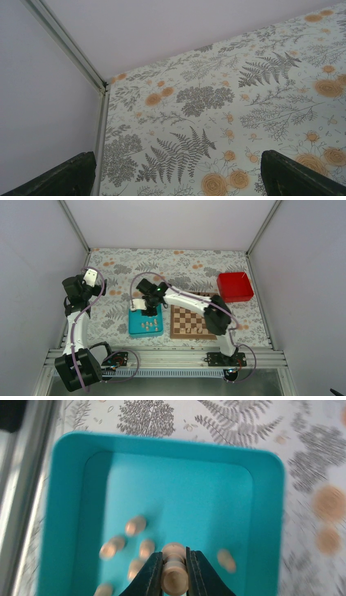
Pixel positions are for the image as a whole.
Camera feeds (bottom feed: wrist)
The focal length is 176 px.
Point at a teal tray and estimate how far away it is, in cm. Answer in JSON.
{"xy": [163, 441], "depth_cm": 13.5}
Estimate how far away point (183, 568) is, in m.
0.072
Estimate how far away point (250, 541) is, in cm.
18.8
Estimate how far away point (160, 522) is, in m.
0.188
